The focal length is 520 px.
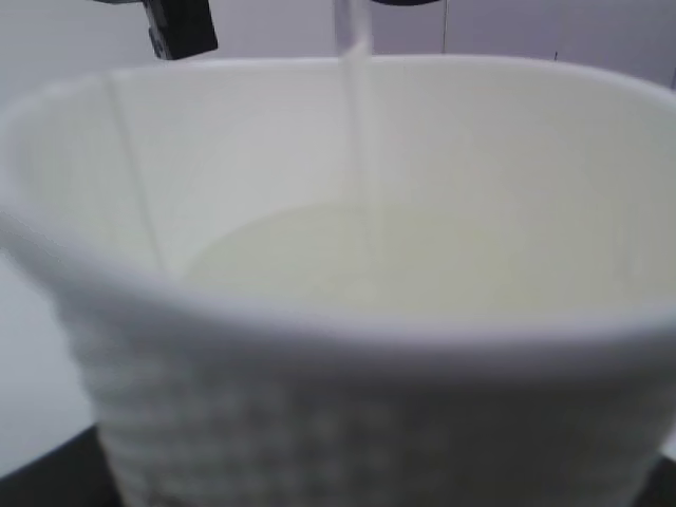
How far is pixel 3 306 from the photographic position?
0.43 meters

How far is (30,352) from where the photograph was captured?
0.38 meters

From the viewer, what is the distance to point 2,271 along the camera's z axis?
0.48 metres

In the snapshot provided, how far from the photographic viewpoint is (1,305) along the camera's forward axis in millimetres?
432

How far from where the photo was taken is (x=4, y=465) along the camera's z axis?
0.30 metres

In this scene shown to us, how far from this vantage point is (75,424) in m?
0.32

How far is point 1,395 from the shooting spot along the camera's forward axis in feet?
1.13
